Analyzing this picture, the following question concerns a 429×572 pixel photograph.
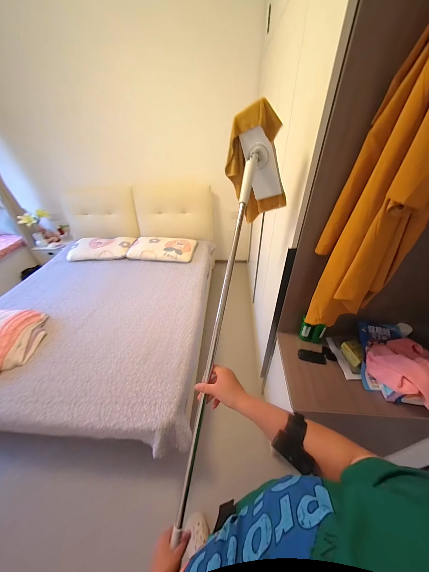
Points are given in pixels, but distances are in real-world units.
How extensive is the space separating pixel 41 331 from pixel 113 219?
144.1cm

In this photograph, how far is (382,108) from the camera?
1.506 feet

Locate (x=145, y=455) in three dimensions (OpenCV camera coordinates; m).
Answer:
(-0.443, 1.082, 1.265)

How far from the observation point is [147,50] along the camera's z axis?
71.13 inches

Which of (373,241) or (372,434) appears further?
(372,434)

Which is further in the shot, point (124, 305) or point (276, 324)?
point (124, 305)

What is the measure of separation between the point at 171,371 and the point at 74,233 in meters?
2.159

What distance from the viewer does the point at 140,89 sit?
6.298 feet

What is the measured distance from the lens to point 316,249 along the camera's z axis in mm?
695

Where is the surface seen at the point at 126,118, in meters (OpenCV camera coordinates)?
(-0.882, -1.669, 1.972)

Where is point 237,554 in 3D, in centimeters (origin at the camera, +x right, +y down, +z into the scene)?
(2.6, 30.5, 22.5)

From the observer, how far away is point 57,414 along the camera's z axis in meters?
1.026

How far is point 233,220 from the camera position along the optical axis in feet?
8.109

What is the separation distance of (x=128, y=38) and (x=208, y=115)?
0.857 metres

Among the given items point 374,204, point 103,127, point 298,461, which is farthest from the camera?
point 103,127

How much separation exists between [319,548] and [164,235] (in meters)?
2.507

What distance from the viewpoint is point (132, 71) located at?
1840mm

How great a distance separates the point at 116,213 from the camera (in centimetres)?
228.7

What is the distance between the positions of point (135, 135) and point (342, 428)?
2987 millimetres

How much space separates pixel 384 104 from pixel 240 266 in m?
2.208

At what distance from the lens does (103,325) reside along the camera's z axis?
1.451m

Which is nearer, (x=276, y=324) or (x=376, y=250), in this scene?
(x=376, y=250)

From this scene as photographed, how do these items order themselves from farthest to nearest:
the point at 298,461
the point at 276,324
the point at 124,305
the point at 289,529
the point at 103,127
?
the point at 103,127
the point at 124,305
the point at 276,324
the point at 298,461
the point at 289,529
